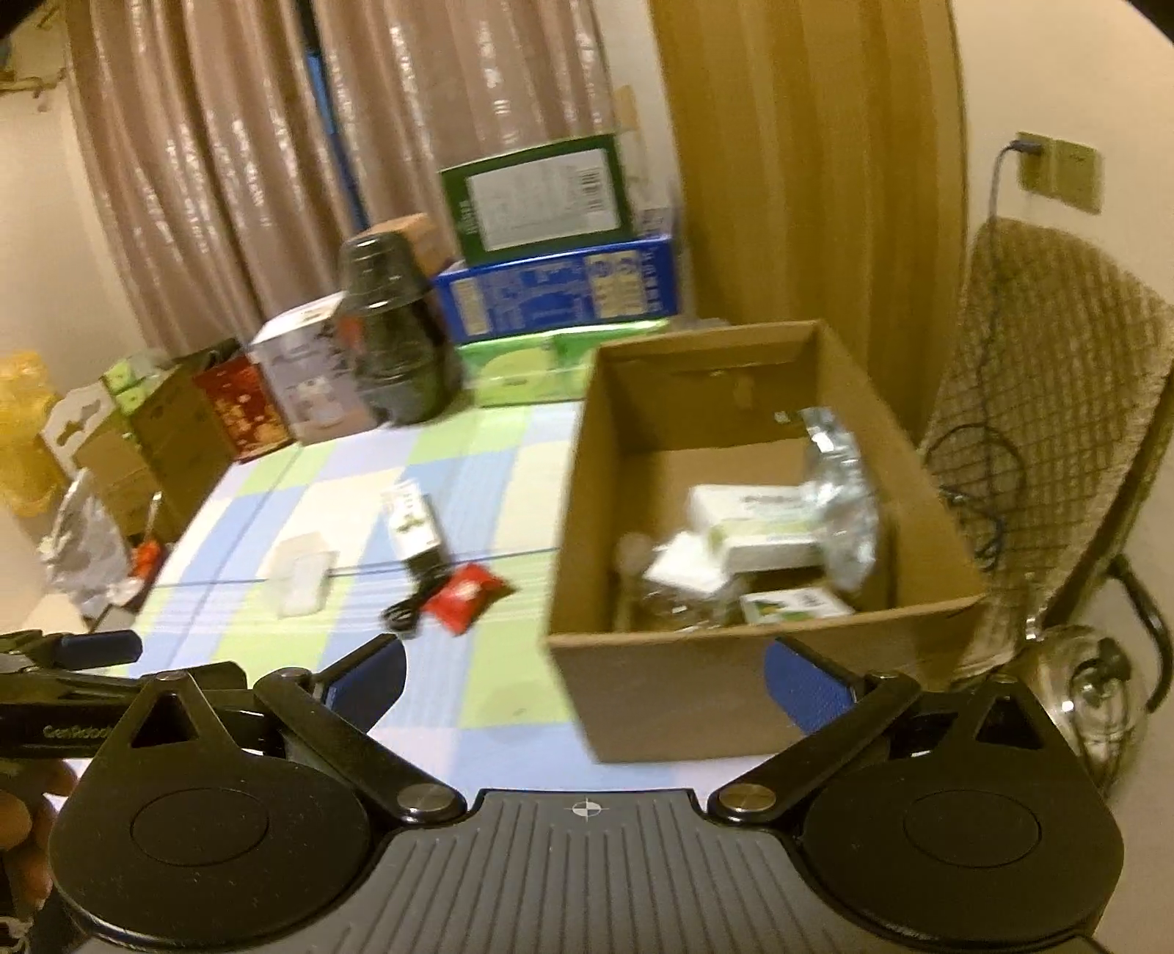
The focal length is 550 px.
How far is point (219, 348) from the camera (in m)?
1.398
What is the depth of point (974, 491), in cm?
69.1
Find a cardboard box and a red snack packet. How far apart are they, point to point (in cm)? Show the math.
Cardboard box: pixel (621, 279), depth ≈ 55.2 cm
Red snack packet: pixel (470, 588), depth ≈ 42.8 cm
Gap in the image plane ≈ 33.3 cm
Depth gap = 55.2 - 42.8 = 12.4 cm
Total distance = √(gap in the image plane² + depth gap²) = √(33.3² + 12.4²) = 35.5 cm
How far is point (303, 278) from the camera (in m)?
1.450
